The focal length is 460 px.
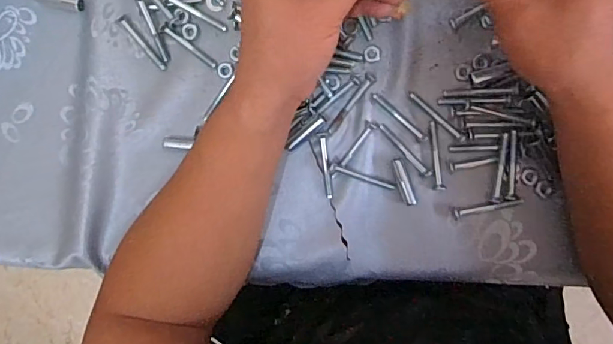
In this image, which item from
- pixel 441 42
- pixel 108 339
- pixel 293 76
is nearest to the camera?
pixel 293 76

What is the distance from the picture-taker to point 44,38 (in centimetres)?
40.5

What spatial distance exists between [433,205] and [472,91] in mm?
98

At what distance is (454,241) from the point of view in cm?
38.5

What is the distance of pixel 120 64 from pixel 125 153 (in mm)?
77

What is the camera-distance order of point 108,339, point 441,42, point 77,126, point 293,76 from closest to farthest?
1. point 293,76
2. point 108,339
3. point 441,42
4. point 77,126

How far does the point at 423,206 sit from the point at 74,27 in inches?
13.16

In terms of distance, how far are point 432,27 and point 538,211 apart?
0.172 meters

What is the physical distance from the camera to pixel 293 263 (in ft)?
1.318

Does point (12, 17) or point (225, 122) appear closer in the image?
point (225, 122)

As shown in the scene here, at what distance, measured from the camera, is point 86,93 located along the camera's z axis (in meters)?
0.396

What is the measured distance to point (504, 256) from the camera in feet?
1.254

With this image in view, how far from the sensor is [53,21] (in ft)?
1.313

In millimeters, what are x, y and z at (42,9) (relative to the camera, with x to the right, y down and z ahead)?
(-230, -141, 401)

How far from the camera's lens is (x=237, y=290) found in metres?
0.381

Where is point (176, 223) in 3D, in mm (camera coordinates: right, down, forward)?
(-94, 37, 333)

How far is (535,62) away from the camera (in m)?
0.278

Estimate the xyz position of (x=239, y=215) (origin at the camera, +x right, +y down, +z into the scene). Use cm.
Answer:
(-4.9, 3.2, 33.6)

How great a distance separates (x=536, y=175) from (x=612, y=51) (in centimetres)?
12.1

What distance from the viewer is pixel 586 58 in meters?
0.269

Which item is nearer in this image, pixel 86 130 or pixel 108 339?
pixel 108 339

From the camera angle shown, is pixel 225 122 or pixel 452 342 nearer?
pixel 225 122

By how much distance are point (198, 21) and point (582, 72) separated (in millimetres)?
285
